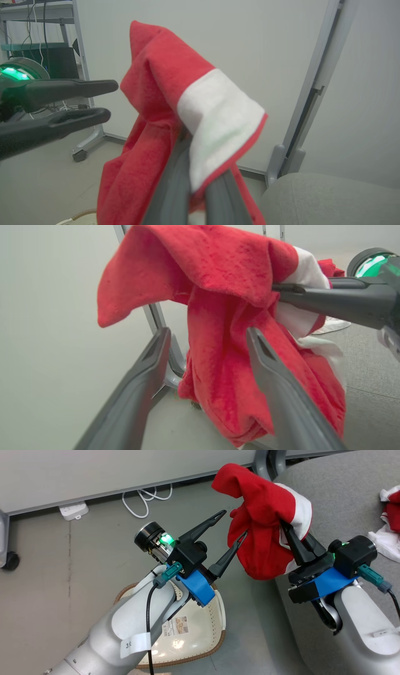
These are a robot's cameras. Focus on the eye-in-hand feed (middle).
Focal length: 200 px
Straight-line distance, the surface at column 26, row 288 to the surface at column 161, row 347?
Approximately 51.3 centimetres.
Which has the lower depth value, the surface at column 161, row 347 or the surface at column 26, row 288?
The surface at column 161, row 347.
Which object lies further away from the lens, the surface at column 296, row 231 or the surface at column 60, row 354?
The surface at column 296, row 231.
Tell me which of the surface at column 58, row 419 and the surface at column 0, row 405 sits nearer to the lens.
The surface at column 0, row 405.
